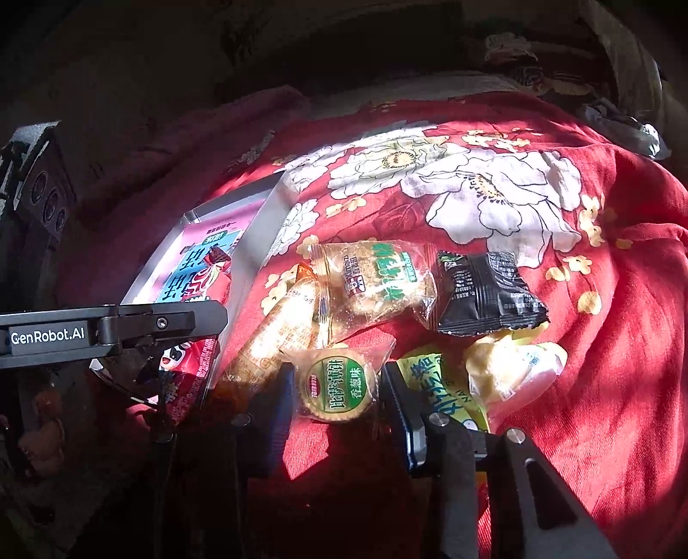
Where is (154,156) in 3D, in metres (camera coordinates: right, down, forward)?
(-0.602, -0.467, 0.599)

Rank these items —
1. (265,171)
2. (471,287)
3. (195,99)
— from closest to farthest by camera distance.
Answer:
1. (471,287)
2. (265,171)
3. (195,99)

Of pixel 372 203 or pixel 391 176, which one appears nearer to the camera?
pixel 372 203

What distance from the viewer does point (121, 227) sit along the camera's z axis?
0.412 metres

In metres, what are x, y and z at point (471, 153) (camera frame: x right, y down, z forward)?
(0.116, -0.131, 0.186)

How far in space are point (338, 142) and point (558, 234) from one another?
388 mm

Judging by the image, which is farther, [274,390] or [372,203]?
[372,203]

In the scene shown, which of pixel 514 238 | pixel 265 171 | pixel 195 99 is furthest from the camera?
pixel 195 99

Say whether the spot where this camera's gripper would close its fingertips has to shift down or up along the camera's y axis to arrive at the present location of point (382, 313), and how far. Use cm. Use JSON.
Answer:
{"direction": "up", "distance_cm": 3.1}

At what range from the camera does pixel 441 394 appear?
0.096 meters

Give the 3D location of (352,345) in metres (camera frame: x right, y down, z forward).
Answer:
(0.007, 0.024, 0.142)

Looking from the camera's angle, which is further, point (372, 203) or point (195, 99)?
point (195, 99)

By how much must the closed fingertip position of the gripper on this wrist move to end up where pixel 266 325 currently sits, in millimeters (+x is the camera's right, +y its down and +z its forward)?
(-43, -23, 15)

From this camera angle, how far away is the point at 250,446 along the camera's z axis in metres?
0.068

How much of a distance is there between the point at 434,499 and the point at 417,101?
0.648 metres

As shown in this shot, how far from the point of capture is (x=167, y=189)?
486 mm

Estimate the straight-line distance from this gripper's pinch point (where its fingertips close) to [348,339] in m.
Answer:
0.022

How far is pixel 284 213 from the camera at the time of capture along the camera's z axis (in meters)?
0.287

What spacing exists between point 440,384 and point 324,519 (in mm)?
80

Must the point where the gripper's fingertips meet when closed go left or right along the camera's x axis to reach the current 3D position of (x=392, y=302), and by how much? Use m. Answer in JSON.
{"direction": "right", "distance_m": 0.023}

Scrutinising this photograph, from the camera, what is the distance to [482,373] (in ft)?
0.301

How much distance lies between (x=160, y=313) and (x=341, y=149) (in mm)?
362

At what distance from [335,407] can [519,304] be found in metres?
0.091

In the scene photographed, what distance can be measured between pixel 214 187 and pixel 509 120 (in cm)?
58.5

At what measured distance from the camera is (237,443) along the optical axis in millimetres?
67

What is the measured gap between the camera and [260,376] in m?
0.127

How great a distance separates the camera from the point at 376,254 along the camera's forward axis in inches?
5.36
